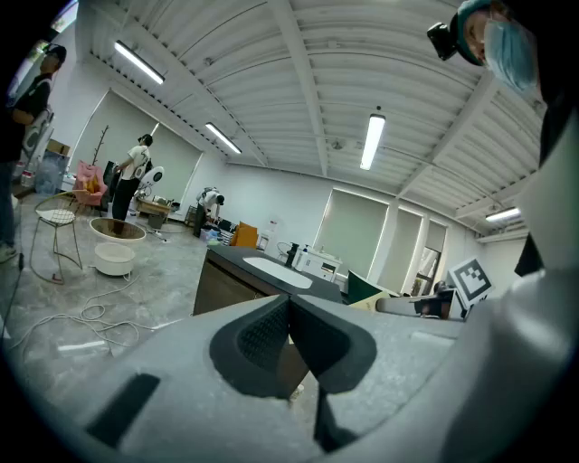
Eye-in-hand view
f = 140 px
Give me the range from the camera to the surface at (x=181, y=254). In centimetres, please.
204.2 cm

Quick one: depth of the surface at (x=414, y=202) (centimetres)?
271.6 cm

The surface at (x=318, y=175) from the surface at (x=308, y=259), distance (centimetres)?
227.7 cm

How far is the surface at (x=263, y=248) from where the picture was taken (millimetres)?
3279 mm

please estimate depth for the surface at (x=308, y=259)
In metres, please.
2.988 m

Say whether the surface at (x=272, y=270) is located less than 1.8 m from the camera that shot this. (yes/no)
Yes

